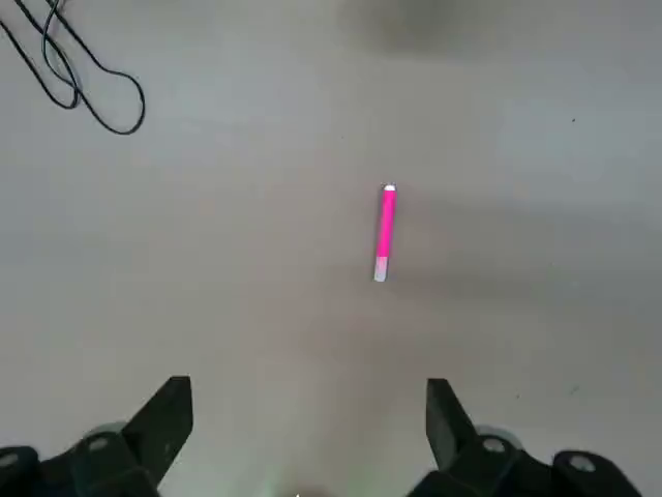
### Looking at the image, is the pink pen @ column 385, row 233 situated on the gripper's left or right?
right

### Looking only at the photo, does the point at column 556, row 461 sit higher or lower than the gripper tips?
lower

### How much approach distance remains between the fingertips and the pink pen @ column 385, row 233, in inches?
15.6 inches

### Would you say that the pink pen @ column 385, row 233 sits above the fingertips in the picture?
yes

